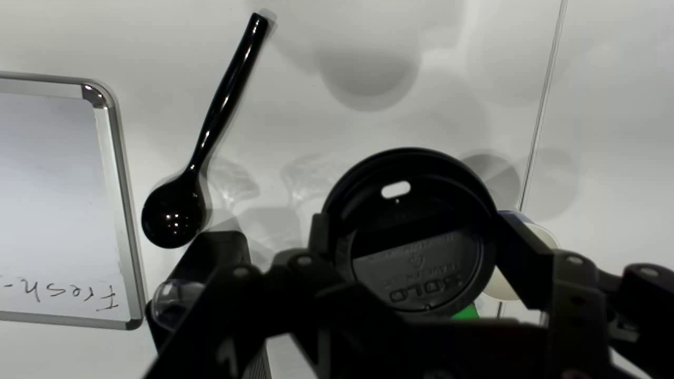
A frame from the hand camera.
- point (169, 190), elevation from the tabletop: 0.018 metres
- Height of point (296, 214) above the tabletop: 0.000 metres
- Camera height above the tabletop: 0.358 metres
